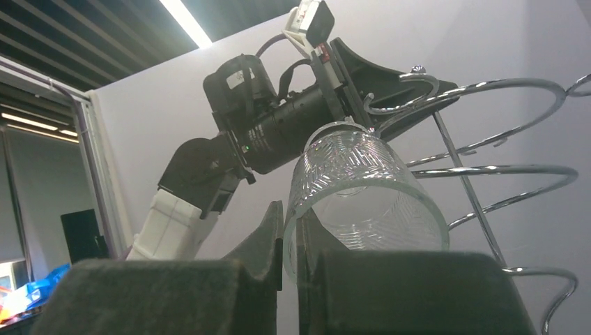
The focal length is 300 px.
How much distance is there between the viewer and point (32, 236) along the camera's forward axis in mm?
2451

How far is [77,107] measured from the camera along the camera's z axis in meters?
0.666

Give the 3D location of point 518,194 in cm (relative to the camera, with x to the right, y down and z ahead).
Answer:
(41.7, 4.4, 56.0)

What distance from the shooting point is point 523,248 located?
551mm

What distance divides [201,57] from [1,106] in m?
2.910

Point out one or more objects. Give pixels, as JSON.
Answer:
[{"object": "glass", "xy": [363, 189]}]

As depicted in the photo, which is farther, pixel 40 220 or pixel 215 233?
pixel 40 220

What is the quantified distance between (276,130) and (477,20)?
1.856ft

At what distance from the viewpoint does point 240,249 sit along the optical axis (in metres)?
0.087

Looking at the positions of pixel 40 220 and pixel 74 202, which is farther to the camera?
pixel 74 202

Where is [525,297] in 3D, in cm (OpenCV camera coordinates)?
(41.6, 23.0, 54.2)

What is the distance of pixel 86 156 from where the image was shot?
0.657 m

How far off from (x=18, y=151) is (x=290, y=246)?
346.5 centimetres

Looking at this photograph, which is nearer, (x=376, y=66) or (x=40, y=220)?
(x=376, y=66)

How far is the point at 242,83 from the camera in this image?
31.4cm

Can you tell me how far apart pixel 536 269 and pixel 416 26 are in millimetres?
523

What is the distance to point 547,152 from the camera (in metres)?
0.562

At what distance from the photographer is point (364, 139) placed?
0.520ft
